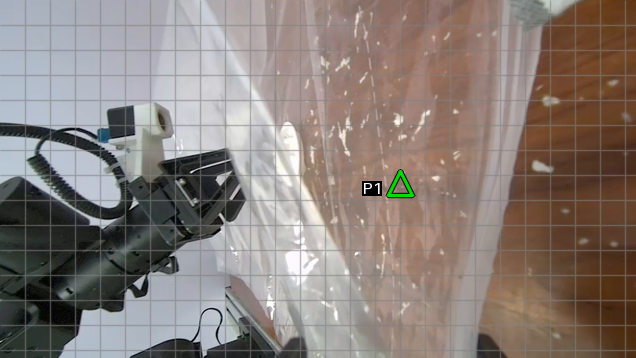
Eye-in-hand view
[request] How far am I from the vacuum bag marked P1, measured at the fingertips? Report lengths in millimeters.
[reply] 92 millimetres
